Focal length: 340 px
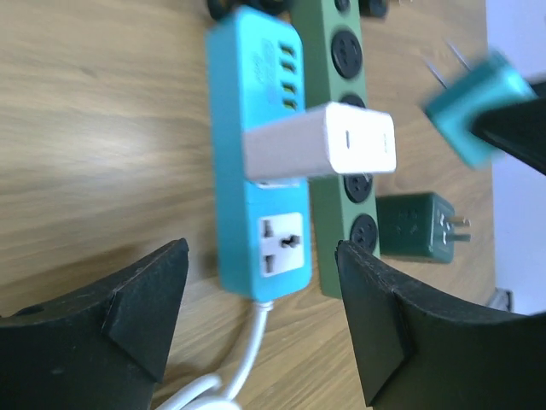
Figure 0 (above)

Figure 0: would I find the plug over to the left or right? right
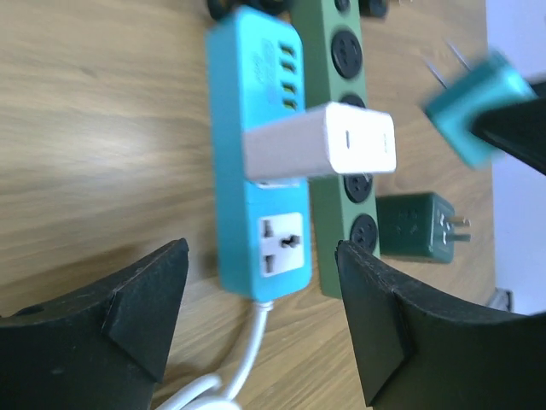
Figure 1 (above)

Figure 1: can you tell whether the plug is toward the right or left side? right
